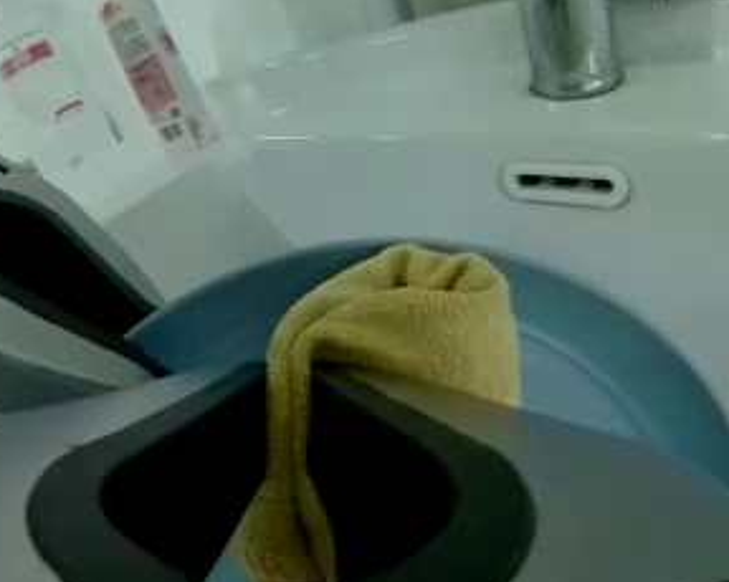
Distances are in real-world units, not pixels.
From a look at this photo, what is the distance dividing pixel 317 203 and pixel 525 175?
145 mm

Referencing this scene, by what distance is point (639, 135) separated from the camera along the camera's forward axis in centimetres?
13.1

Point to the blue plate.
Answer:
[629,393]

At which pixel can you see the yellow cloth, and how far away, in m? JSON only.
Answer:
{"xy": [411, 317], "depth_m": 0.113}

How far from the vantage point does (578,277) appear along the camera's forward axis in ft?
0.57

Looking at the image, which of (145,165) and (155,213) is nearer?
(155,213)

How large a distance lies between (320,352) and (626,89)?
18.1 cm

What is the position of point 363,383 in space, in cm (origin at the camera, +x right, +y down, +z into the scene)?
(0.0, 2.5, 10.6)

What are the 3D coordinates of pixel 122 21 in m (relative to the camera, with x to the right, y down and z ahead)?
(-0.232, -0.255, 0.262)

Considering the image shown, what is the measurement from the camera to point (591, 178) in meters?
0.15

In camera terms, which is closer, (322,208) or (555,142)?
(555,142)

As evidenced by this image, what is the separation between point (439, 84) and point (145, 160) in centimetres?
34.1

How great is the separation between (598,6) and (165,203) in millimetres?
338

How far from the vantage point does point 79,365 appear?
88 millimetres

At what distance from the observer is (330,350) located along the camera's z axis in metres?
0.12

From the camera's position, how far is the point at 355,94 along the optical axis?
27.0 centimetres

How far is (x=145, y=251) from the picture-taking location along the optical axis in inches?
11.81

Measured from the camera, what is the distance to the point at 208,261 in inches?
13.16

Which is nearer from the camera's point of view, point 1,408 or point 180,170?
point 1,408
